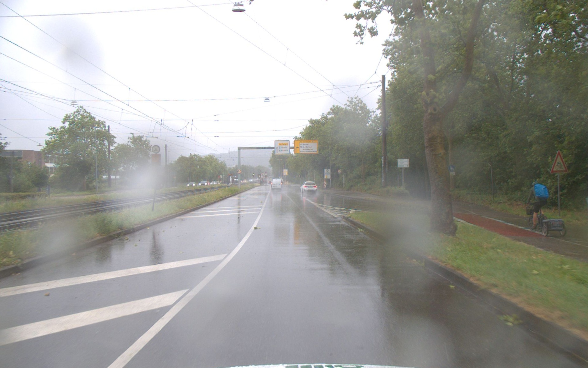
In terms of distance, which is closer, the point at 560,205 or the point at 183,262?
the point at 183,262

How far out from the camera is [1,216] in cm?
2193

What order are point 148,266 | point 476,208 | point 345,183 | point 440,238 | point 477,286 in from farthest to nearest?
point 345,183 > point 476,208 > point 440,238 > point 148,266 > point 477,286

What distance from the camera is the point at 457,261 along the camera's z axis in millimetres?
8290

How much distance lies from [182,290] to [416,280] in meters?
3.59

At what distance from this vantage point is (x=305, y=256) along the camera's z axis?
7369 cm

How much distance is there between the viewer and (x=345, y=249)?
2896 inches

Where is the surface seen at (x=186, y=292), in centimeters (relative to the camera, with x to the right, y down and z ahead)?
(-156, 148, 687)

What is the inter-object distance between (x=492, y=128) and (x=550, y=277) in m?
36.6

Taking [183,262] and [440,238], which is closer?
[183,262]

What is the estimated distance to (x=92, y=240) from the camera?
11514 millimetres

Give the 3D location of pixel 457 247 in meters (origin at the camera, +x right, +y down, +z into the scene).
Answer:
(3.15, 1.26, 9.77)

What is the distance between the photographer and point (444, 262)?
8.59 m

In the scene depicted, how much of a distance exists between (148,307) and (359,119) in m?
56.4

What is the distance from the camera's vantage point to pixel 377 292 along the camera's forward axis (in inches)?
273

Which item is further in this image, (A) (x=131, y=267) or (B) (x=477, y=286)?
(A) (x=131, y=267)

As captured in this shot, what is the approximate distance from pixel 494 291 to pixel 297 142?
6787cm

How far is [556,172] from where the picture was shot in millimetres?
23663

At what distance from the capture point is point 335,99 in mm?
73219

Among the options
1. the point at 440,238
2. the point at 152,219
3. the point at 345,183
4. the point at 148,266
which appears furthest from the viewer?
the point at 345,183

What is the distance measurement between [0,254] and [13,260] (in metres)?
0.34

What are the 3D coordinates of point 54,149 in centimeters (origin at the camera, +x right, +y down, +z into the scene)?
(-3892, -484, 7868)

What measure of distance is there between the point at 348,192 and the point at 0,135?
1921 inches
